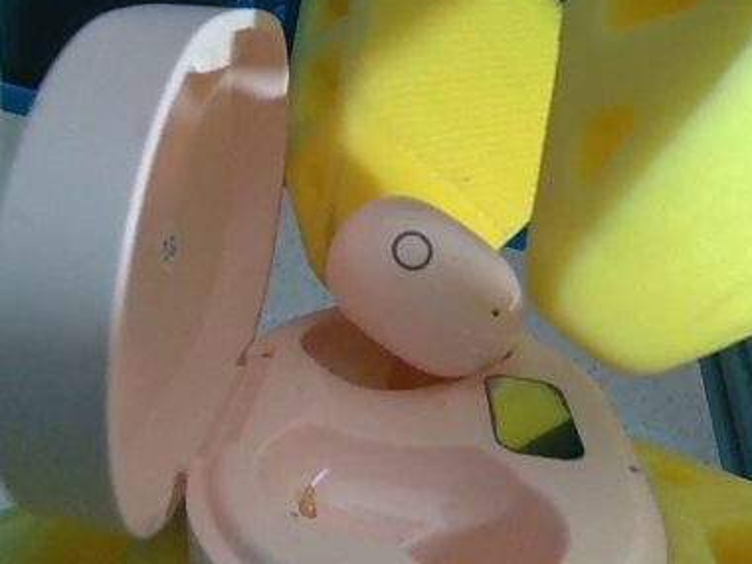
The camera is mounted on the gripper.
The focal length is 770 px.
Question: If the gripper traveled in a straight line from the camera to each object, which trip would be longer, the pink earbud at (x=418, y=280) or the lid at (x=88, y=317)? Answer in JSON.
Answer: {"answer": "the pink earbud"}

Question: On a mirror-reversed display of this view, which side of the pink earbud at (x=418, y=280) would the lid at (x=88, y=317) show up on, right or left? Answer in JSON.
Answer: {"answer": "right"}

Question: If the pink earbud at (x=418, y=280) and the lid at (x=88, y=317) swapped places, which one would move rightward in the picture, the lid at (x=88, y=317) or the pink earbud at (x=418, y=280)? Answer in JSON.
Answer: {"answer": "the lid"}

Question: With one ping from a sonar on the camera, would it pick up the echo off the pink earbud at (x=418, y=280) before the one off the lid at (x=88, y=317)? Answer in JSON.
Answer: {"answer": "no"}

